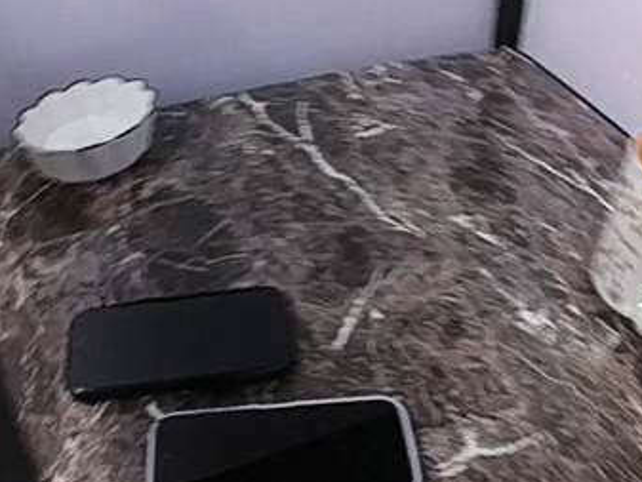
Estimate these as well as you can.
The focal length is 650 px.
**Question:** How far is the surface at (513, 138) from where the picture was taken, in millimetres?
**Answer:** Approx. 618 mm

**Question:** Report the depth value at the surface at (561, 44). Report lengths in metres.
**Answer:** Approx. 0.736 m

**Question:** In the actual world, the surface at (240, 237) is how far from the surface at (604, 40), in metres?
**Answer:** Approx. 0.465 m

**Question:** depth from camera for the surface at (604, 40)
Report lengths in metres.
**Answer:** Approx. 0.663 m

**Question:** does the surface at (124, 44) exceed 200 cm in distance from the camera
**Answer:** No

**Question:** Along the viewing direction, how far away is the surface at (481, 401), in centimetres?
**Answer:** Approx. 39.0 cm

